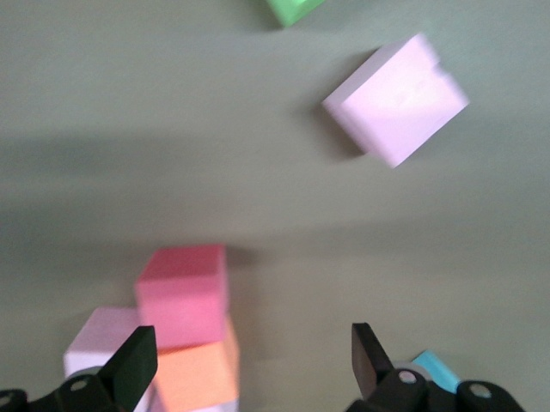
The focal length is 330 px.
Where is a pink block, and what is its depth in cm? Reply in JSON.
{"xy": [182, 283], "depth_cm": 24.0}
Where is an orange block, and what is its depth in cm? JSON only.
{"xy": [198, 377], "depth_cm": 26.4}
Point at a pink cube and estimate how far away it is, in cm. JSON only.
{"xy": [109, 325], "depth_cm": 28.8}
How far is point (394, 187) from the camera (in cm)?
29.8
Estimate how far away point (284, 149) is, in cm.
27.9
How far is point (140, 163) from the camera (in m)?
0.271
